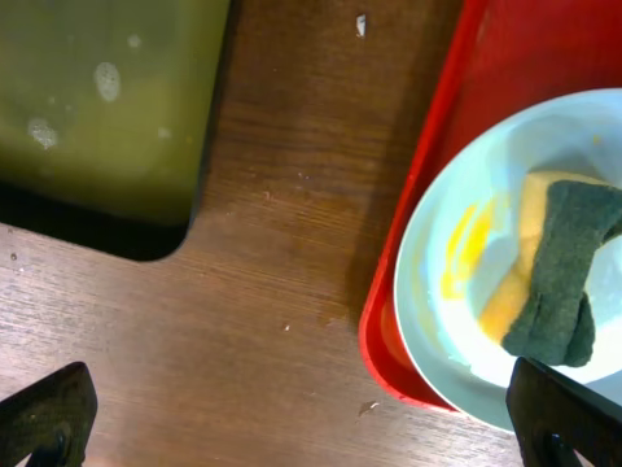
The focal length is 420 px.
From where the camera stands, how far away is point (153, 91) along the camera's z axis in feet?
0.716

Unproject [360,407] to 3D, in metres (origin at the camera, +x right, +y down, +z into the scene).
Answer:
(0.031, 0.110, 0.266)

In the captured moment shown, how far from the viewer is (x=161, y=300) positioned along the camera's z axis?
254 mm

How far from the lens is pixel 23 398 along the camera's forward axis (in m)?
0.074

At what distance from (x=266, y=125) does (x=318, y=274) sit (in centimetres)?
8.8

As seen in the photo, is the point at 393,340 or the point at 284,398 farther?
the point at 284,398

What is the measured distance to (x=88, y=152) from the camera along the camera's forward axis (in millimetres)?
229

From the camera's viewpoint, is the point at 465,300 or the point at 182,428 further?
the point at 182,428

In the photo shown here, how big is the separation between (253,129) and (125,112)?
0.069 meters

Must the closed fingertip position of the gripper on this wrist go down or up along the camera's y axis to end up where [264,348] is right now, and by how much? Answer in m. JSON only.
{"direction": "down", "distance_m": 0.037}

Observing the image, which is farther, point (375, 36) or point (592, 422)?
point (375, 36)

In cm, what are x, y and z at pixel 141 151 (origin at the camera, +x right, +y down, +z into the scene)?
(-9.2, -4.5, 22.7)

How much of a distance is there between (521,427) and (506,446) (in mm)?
215

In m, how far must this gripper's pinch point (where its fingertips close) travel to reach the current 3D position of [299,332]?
0.161

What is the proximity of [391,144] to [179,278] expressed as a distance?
14.4cm

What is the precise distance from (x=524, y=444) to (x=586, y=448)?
21 millimetres

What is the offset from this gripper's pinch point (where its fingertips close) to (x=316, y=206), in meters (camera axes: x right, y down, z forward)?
(0.006, -0.049, 0.138)

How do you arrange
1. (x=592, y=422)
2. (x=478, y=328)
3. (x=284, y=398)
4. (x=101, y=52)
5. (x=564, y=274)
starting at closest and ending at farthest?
(x=592, y=422) < (x=564, y=274) < (x=101, y=52) < (x=478, y=328) < (x=284, y=398)

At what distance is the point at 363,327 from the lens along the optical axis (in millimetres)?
232

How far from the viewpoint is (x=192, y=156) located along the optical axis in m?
0.226

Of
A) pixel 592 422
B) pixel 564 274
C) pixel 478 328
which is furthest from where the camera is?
pixel 478 328

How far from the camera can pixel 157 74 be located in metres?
0.216

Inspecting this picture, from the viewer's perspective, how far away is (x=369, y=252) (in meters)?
0.238

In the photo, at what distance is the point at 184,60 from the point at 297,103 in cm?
6.1

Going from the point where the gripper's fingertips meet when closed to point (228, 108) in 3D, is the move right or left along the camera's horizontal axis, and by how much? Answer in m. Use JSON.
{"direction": "left", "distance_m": 0.041}

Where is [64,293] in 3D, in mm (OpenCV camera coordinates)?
(-153, 37, 257)

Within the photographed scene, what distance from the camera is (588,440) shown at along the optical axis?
0.231 feet
